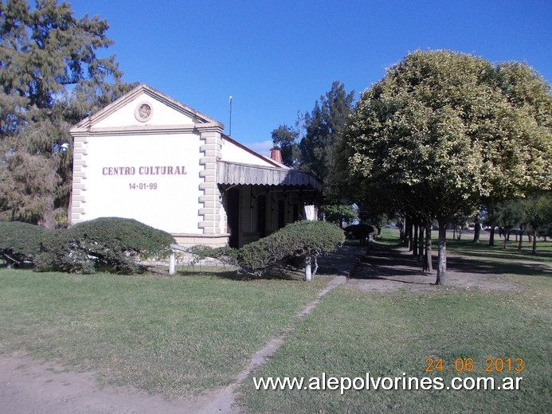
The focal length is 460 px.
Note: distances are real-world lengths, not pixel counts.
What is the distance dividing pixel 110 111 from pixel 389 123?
11.5m

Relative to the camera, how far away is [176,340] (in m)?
6.30

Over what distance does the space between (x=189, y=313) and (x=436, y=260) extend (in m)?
15.8

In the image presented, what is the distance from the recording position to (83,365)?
5457 millimetres

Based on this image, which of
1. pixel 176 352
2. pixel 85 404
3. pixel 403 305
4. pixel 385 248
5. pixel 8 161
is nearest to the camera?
pixel 85 404

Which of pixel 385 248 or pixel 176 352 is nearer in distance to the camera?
pixel 176 352

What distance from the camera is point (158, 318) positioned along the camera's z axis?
7633 millimetres

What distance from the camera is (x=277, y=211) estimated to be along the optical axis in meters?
23.1

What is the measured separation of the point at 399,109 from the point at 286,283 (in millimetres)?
5072

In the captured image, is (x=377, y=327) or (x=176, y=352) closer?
(x=176, y=352)

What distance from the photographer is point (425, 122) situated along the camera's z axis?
33.6 ft

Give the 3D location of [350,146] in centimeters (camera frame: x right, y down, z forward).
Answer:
(196, -159, 1199)

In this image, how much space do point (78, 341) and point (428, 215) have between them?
9884 mm

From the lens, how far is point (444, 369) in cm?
515

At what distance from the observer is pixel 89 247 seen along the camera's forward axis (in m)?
12.9

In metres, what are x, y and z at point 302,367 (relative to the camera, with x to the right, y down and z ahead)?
(0.30, 1.82, 5.21)

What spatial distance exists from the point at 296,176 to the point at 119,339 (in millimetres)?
11556

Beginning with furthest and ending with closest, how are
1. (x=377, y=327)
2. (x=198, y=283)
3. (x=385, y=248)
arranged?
(x=385, y=248) > (x=198, y=283) > (x=377, y=327)

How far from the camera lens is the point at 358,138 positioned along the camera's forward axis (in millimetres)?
11758

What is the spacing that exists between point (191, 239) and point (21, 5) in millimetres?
20435

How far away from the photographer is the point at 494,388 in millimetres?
4605

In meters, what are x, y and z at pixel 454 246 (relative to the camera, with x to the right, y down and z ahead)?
(15.32, 3.39, 39.41)

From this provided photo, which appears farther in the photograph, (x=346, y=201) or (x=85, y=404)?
(x=346, y=201)
